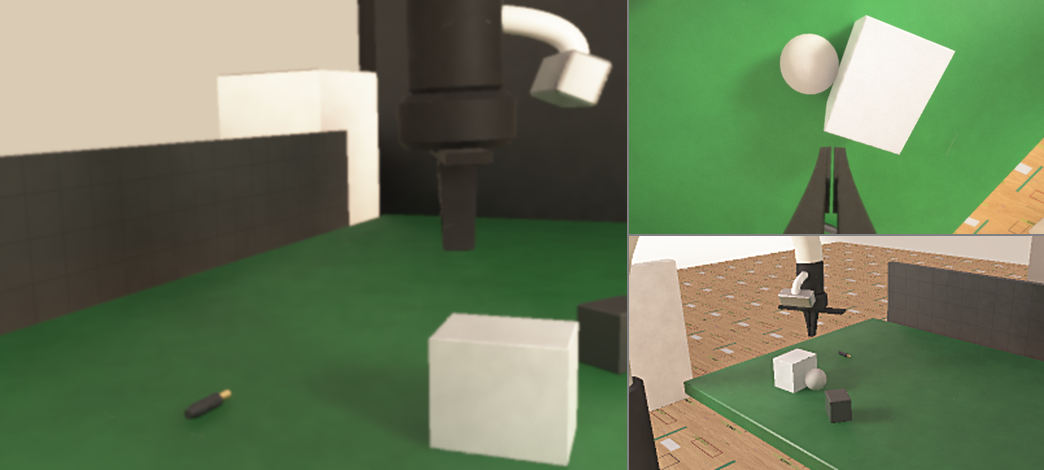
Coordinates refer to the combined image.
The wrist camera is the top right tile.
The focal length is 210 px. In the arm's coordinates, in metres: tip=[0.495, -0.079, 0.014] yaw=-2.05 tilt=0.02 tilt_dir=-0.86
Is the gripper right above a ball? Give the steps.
Ball: pixel (809, 64)
Going straight down, the gripper lands at: (833, 127)
Offset right in the picture ~ -0.016 m
Offset up in the picture ~ 0.035 m
Picture right, in the arm's axes = (cos(yaw), sin(yaw)) = (cos(-2.05), sin(-2.05)) = (-0.461, -0.887)
Picture up, in the arm's axes = (-sin(yaw), cos(yaw)) = (0.887, -0.461)
Move = offset right * picture right + offset up * picture up = -0.016 * (-0.461, -0.887) + 0.035 * (0.887, -0.461) = (0.038, -0.002) m
Target = tip + move = (0.495, -0.079) + (0.038, -0.002) = (0.533, -0.081) m
Distance to move = sqrt(0.038**2 + (-0.002)**2) = 0.038 m
Lined up (within 0.02 m)? 0.038 >= 0.02, so no
